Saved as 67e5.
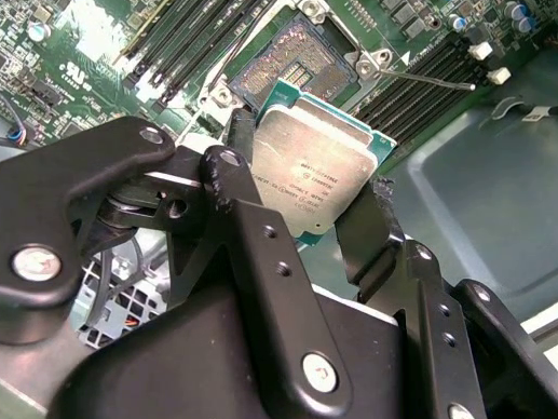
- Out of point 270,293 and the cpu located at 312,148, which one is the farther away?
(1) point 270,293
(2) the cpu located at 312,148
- (2) the cpu located at 312,148
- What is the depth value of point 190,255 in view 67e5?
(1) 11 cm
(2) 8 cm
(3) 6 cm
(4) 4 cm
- (1) 11 cm
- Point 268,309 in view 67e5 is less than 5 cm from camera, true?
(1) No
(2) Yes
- (1) No
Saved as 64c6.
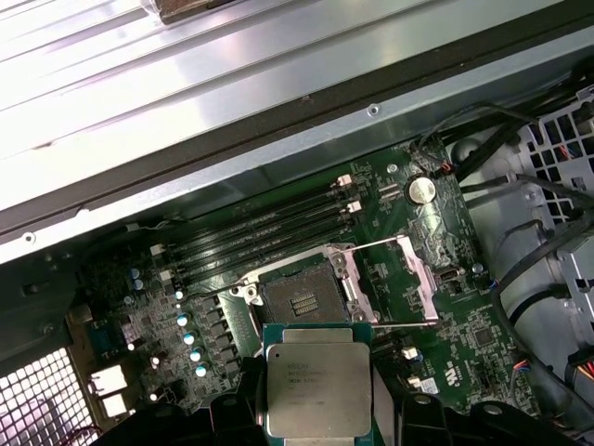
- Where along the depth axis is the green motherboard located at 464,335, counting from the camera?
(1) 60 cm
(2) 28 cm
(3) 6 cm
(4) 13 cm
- (2) 28 cm
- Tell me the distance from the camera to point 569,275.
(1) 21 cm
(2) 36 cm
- (1) 21 cm
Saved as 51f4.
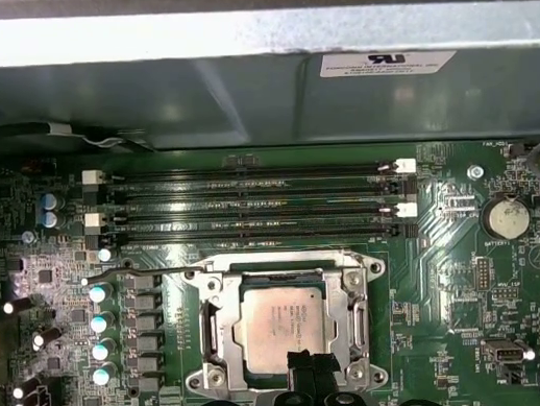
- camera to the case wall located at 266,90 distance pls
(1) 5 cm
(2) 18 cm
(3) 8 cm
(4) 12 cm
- (4) 12 cm
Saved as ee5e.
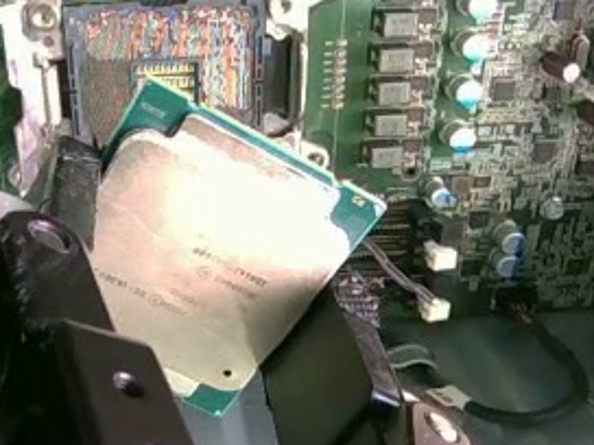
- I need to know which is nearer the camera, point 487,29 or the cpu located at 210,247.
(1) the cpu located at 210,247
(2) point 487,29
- (1) the cpu located at 210,247
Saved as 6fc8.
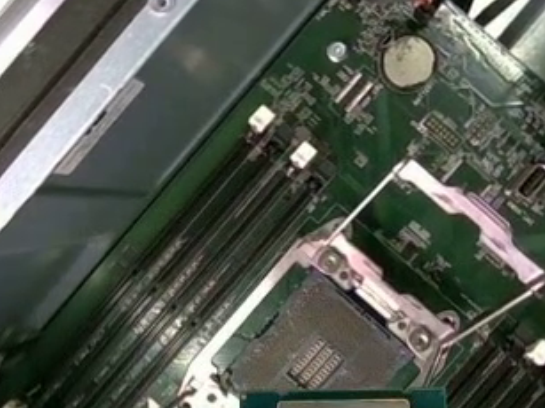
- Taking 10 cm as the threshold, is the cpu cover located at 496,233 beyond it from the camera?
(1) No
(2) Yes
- (2) Yes
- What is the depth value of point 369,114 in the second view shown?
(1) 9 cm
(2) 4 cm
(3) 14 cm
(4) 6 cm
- (3) 14 cm
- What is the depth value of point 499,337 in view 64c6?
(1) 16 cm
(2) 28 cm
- (2) 28 cm
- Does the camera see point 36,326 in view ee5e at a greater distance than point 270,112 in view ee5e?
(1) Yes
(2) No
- (2) No
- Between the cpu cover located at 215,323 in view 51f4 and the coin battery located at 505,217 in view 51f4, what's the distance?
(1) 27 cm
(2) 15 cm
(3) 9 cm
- (2) 15 cm
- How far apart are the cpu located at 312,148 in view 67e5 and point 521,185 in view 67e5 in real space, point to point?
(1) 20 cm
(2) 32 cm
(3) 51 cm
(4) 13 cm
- (4) 13 cm
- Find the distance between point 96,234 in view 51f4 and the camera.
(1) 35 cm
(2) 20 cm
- (2) 20 cm
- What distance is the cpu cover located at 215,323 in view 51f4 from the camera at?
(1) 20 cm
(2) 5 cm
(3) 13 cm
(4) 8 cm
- (1) 20 cm
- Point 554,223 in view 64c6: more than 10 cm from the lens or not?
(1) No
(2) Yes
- (2) Yes
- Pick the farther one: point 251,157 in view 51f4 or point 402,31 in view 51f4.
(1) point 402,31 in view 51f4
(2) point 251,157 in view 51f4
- (2) point 251,157 in view 51f4
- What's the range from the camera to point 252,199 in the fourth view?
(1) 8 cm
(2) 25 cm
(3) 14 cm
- (3) 14 cm
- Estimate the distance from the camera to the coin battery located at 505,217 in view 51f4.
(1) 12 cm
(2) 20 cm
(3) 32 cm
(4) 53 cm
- (2) 20 cm
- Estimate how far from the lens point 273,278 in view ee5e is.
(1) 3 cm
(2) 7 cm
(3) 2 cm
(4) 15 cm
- (4) 15 cm
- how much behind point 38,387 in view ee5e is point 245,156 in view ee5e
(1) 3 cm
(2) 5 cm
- (2) 5 cm
